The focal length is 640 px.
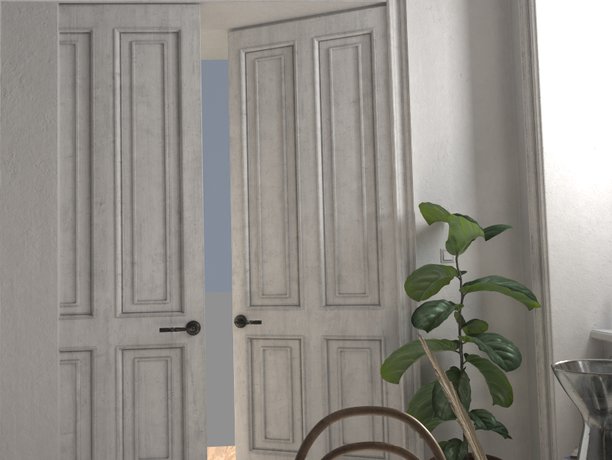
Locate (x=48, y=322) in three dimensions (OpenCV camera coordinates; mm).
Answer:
(-1394, 502, 3528)

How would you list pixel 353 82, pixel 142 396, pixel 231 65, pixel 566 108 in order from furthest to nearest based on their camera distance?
1. pixel 231 65
2. pixel 353 82
3. pixel 142 396
4. pixel 566 108

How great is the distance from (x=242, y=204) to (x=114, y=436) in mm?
1499

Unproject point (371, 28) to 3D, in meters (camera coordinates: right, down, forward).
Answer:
(0.38, -1.17, 3.74)

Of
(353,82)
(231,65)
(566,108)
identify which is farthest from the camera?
(231,65)

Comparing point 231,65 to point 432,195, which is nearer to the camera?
point 432,195

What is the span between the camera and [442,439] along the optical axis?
3553 millimetres

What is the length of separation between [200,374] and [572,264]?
2.06 metres

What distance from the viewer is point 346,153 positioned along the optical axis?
3780 mm

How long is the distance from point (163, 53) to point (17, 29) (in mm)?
801

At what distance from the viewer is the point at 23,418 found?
3492mm

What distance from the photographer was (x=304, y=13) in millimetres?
3874

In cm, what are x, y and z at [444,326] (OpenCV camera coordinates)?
(78, 54, 359)

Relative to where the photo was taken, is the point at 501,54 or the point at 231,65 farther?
the point at 231,65

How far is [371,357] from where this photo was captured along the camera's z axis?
366 cm

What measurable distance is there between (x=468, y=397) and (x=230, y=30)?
2.66 meters

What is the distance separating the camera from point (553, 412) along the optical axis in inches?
127

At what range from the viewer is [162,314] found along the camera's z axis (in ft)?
11.7

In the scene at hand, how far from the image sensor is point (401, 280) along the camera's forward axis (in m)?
3.59

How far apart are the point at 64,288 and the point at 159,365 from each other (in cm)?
67

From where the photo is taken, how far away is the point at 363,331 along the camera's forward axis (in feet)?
12.0

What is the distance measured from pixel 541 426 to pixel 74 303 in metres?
2.58

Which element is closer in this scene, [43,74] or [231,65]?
[43,74]
